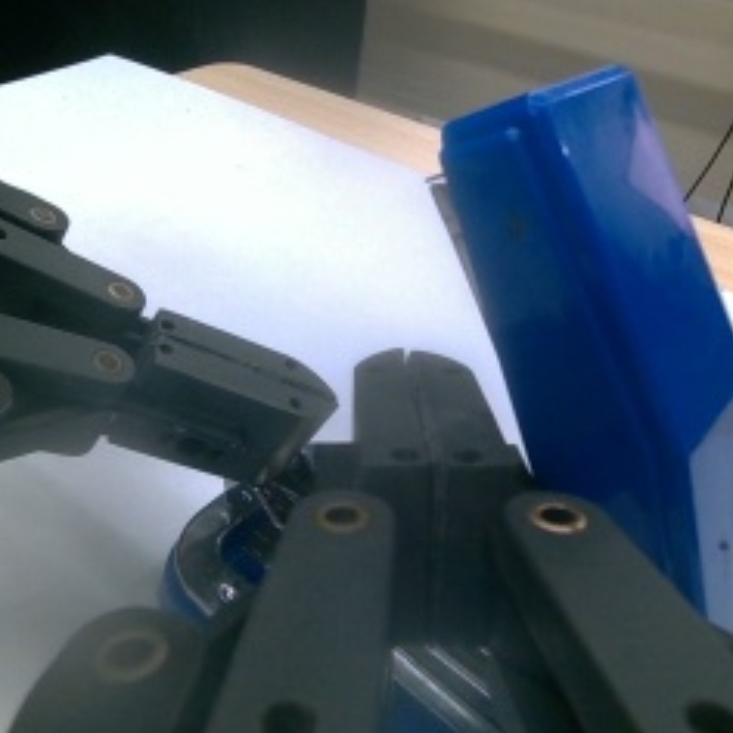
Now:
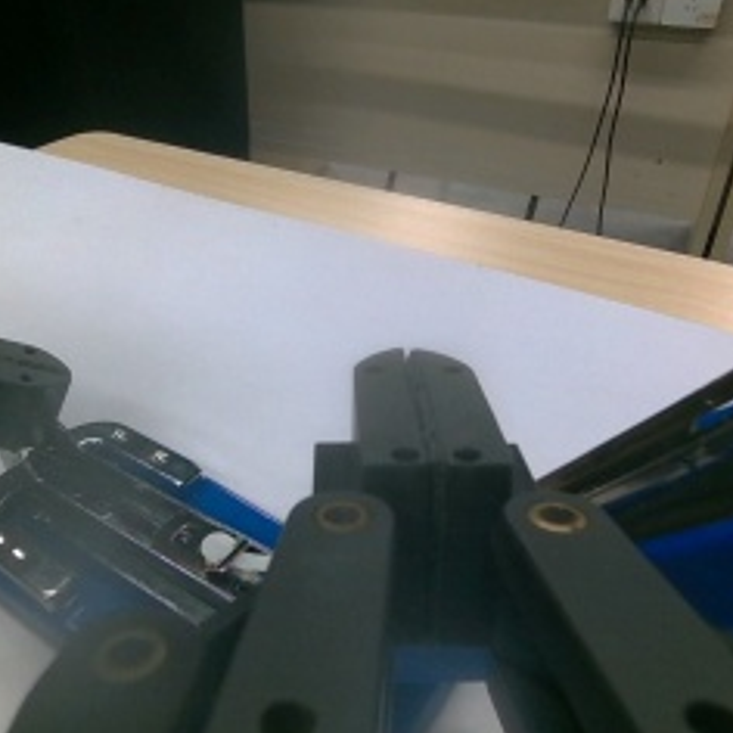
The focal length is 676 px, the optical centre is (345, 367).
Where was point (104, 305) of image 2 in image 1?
[282, 277]
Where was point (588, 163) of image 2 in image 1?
[718, 153]
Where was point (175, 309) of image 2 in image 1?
[366, 293]
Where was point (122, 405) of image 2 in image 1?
hidden
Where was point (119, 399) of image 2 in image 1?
hidden
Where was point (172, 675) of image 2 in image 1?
on the gripper
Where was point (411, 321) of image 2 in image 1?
hidden
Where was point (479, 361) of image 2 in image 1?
out of view
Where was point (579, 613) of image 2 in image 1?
on the gripper
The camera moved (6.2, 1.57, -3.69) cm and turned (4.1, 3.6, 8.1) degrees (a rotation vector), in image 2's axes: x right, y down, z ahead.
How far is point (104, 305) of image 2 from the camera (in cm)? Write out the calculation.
Match in image 1: (282, 277)
Lens distortion: small
Corrected for the turn = (282, 277) rotated by (-4.1, -3.6, -8.1) degrees = (231, 338)
Disparity in x = 231 - 104 = 127 px
Pixels from centre = 231 - 345 = -114 px
Depth = (focal length * move right - pixels from centre * move ahead) / disparity = (676 * 6.2 - (-114) * (-3.69)) / 127 = (4191.2 - 420.66) / 127 = 3770.54 / 127 = 29.7 cm
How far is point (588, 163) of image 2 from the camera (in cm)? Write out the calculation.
Match in image 1: (718, 153)
Lens distortion: small
Corrected for the turn = (718, 153) rotated by (-4.1, -3.6, -8.1) degrees = (629, 166)
Disparity in x = 629 - 588 = 41 px
Pixels from centre = 629 - 345 = 284 px
Depth = (focal length * move right - pixels from centre * move ahead) / disparity = (676 * 6.2 - 284 * (-3.69)) / 41 = (4191.2 - (-1047.96)) / 41 = 5239.16 / 41 = 127.8 cm
